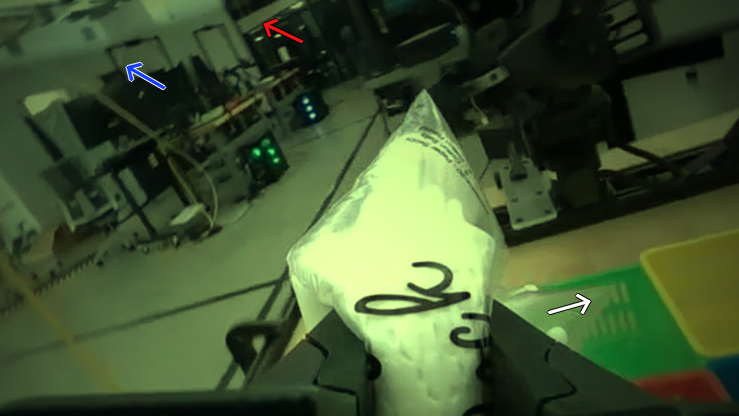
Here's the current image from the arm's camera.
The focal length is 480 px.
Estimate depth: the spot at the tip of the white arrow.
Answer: Approx. 34 centimetres.
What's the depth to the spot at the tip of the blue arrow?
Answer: Approx. 488 centimetres.
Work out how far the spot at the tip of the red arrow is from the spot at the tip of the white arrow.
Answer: Approx. 534 centimetres.
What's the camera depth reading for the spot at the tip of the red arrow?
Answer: Approx. 512 centimetres.
